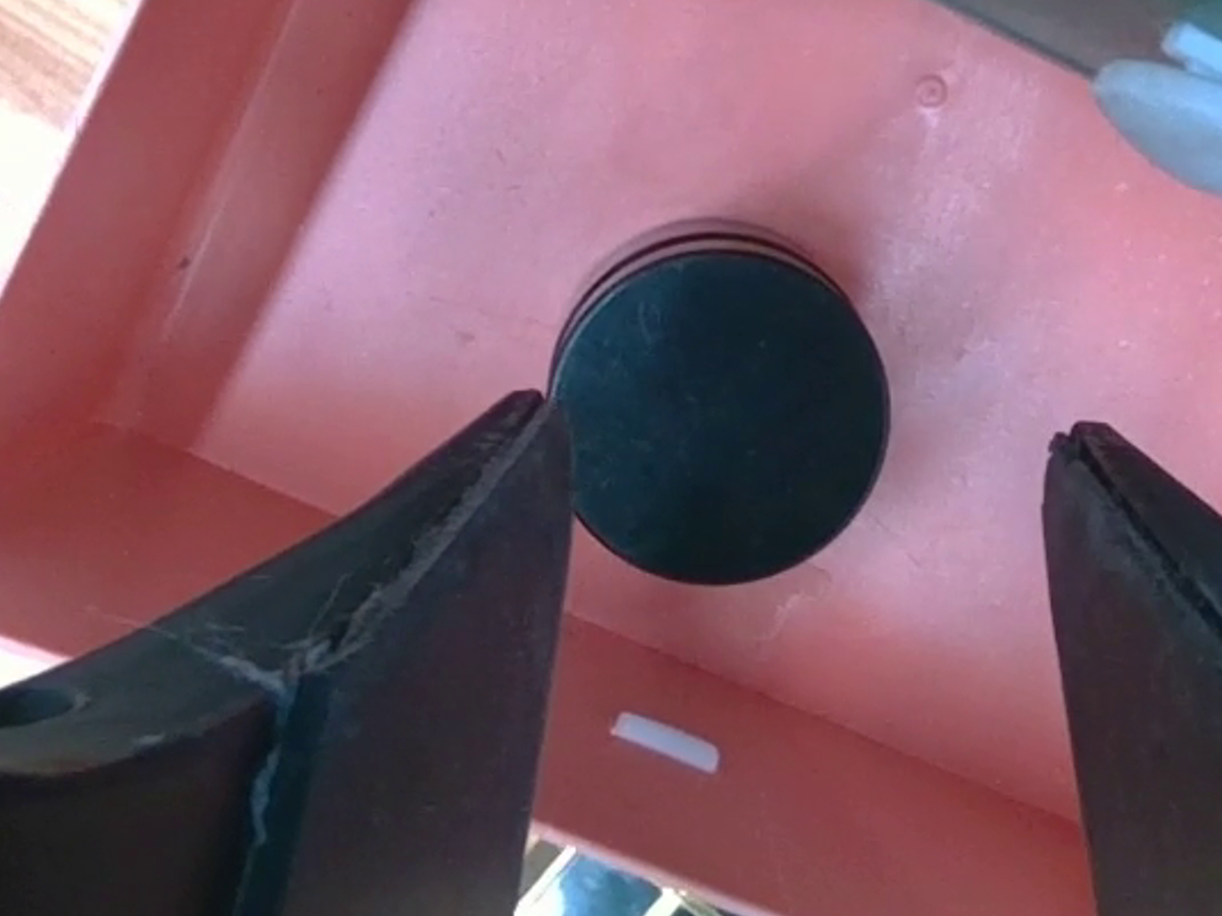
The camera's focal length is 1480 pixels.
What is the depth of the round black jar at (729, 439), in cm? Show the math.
Physical size ≈ 4.9 cm
Edge pixels: (684, 236), (761, 579)
Size in the image = √((761 - 684)² + (579 - 236)²) = 352 px
Distance = focal length × physical size / size in the image = 1480 × 4.9 / 352 = 20.6 cm
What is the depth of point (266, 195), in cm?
24.3
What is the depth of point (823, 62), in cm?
25.3
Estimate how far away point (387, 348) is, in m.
0.251
